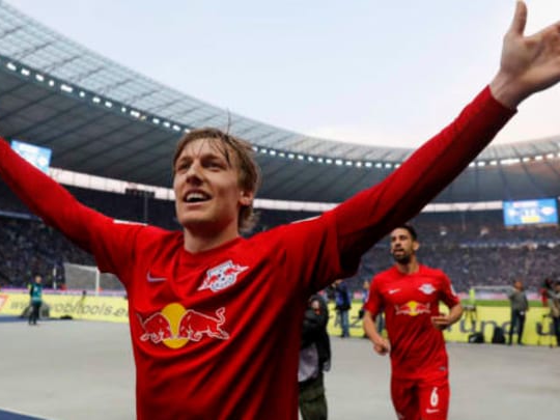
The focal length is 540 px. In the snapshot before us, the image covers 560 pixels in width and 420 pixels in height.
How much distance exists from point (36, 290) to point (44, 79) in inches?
639

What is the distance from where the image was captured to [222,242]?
2.11 m

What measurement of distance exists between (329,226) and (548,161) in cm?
5461

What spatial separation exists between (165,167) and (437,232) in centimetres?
3358

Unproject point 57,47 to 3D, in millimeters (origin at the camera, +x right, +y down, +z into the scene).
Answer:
(-13682, -10024, 32164)

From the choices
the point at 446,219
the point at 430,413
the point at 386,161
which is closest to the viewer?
the point at 430,413

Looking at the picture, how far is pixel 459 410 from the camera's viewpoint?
7.50 meters

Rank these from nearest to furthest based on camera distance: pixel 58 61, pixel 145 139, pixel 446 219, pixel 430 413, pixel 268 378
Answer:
1. pixel 268 378
2. pixel 430 413
3. pixel 58 61
4. pixel 145 139
5. pixel 446 219

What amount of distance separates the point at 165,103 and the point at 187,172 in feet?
129

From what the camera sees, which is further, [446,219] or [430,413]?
[446,219]

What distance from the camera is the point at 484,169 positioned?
2101 inches

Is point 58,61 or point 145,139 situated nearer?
point 58,61

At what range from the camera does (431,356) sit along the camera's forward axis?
210 inches

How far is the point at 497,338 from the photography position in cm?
1712

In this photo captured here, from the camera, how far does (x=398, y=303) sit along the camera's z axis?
18.8ft

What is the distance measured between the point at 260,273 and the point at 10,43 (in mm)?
34484

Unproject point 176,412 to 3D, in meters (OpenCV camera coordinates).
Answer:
(-0.35, 0.68, 1.79)

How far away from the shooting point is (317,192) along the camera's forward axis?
5943cm

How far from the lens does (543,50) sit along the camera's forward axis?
1630 millimetres

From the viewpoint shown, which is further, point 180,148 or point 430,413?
point 430,413

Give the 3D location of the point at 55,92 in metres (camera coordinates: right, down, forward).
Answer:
(-13.86, -7.24, 32.28)

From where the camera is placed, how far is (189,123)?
4301cm

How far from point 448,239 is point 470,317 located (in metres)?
46.9
